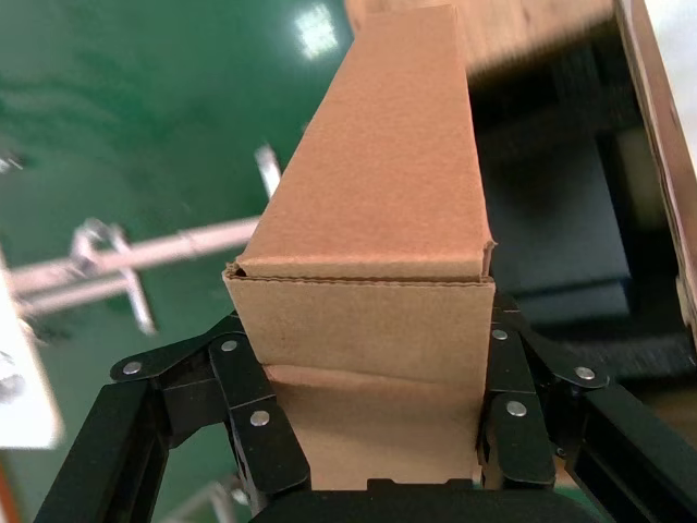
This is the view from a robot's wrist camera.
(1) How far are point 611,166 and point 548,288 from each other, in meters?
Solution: ~0.178 meters
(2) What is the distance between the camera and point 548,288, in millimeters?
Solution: The depth is 655 millimeters.
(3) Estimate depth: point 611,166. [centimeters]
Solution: It's 58.7 centimeters away.
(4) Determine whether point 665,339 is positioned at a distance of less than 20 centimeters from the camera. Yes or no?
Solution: No.
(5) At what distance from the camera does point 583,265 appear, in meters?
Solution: It's roughly 0.629 meters from the lens.
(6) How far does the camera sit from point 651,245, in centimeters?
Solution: Close to 60.0 centimeters.
